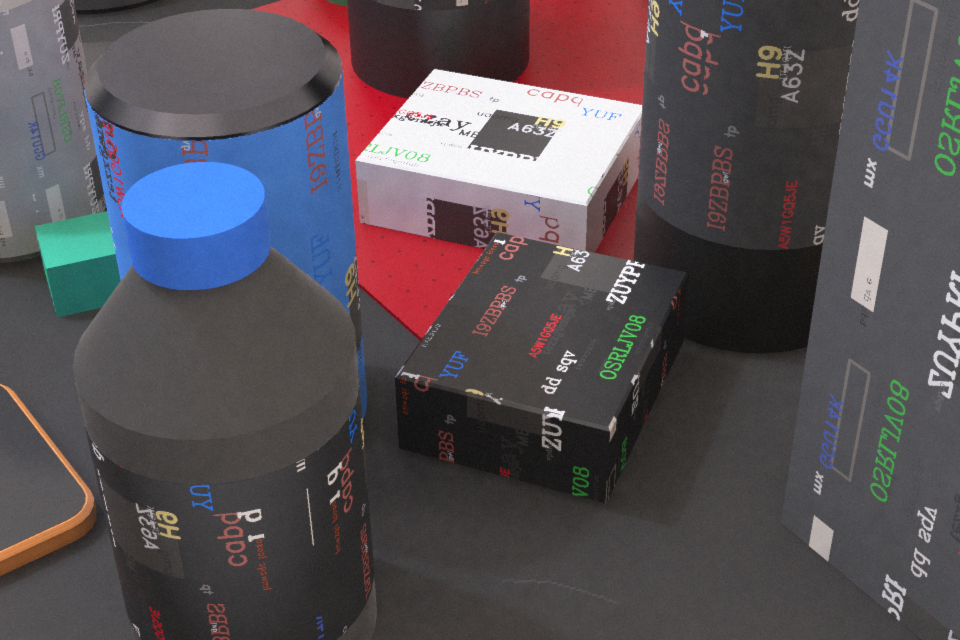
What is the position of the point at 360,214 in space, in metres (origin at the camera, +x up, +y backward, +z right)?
(0.038, -0.541, -0.043)

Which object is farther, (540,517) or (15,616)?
(540,517)

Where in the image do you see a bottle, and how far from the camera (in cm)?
(226,425), 31.9 cm

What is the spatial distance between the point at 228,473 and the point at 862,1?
0.559 ft

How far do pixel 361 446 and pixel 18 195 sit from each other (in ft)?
0.69

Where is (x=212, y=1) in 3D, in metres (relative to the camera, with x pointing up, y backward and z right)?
(0.147, -0.696, -0.123)

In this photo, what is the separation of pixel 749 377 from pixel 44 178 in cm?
24.4

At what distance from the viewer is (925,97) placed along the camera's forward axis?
1.054ft

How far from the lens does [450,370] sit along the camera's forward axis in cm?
43.1

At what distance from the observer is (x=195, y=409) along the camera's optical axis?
31.8 centimetres

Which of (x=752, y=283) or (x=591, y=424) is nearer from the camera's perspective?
(x=591, y=424)

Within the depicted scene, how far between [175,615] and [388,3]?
31.0 cm

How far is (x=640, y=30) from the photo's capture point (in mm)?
664

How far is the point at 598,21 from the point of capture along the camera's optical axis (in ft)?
2.20

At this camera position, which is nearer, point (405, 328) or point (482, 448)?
point (482, 448)

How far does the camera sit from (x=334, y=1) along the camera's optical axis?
688 millimetres

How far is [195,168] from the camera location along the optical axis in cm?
32.9

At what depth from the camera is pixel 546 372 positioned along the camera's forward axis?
43.0 cm
